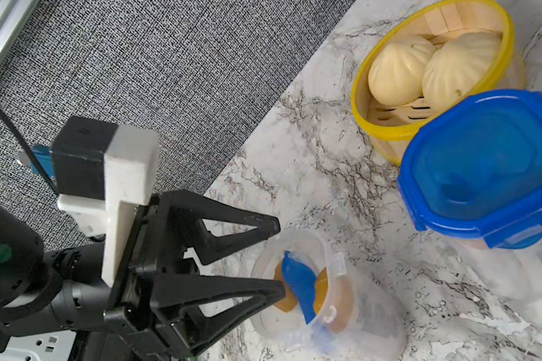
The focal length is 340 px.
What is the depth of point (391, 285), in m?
0.352
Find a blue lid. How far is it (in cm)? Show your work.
Location: (491, 162)
Endpoints: (474, 238), (511, 90)
Span in pixels = √((511 − 474)² + (238 − 90)²) = 153 px
True span ≈ 8.3 cm
Depth = focal length × true span ÷ span in pixels = 340 × 8.3 ÷ 153 = 18.4 cm
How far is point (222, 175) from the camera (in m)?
0.687
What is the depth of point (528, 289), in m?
0.252
